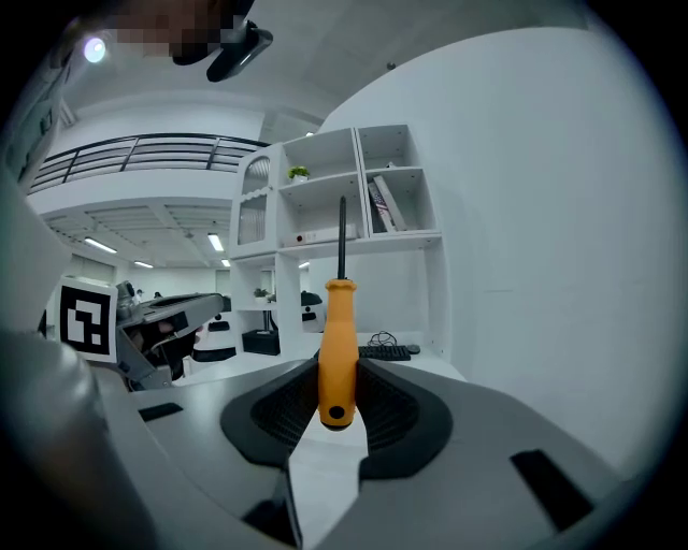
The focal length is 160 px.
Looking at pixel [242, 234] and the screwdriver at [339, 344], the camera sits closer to the screwdriver at [339, 344].
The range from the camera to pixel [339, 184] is 29 inches.
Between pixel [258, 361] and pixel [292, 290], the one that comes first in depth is pixel [258, 361].
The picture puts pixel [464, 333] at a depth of 27 inches.
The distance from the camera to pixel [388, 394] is 3 inches.
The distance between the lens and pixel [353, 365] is 4 inches.
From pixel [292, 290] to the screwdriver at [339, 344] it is 30 inches.
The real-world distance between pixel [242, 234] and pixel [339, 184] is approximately 22 inches.
